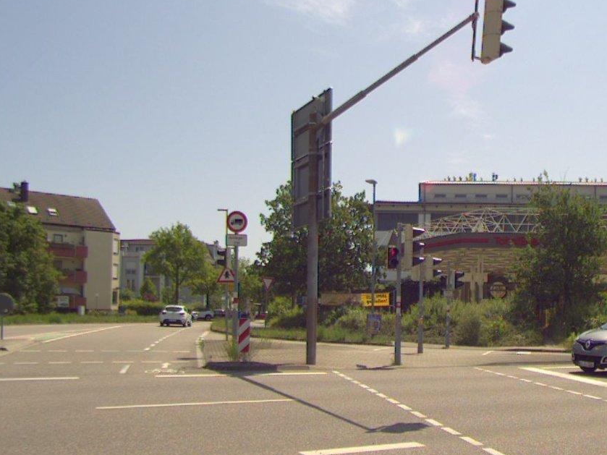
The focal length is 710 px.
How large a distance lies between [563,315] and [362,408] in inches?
999

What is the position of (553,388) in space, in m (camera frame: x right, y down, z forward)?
(4.46, 2.74, 12.09)

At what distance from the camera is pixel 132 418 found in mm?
8638

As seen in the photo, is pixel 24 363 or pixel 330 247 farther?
pixel 330 247

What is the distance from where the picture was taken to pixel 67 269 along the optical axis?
273 ft

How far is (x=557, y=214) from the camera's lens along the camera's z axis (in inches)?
1357

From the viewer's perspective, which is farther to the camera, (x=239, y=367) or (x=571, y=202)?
(x=571, y=202)

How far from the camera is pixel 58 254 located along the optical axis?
84.2 metres

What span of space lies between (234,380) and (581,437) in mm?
6585

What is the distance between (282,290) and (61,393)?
3591cm

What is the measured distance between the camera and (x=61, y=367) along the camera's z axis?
14160 mm

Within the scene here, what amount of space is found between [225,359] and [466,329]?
18426mm

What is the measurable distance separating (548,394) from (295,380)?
4.45 metres

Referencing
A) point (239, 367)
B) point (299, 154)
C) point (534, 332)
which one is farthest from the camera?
point (534, 332)

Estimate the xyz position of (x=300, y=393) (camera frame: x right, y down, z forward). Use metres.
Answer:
(-0.04, 2.46, 10.87)

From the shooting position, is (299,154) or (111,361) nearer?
(111,361)

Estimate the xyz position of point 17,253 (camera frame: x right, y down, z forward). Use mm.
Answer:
(-24125, 2347, 64527)

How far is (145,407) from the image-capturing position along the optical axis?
31.0 feet

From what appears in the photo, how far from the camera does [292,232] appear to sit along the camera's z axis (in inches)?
1707

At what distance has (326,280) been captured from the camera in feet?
135

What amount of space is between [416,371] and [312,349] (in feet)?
17.0

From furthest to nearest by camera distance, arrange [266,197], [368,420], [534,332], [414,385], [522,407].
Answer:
[266,197], [534,332], [414,385], [522,407], [368,420]

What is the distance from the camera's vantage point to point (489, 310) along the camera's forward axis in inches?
1393
